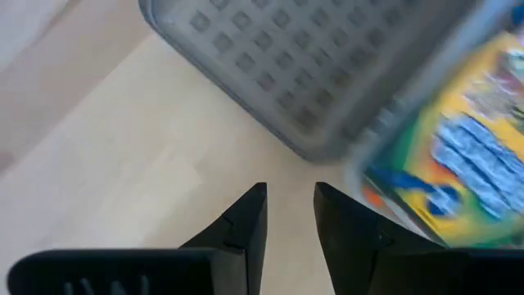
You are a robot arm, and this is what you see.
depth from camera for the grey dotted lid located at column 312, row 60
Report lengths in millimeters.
169
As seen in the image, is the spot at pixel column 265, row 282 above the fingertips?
no
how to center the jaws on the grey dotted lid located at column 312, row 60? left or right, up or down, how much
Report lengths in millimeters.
right by 20, up by 52
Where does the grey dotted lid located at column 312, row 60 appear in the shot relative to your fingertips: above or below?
above
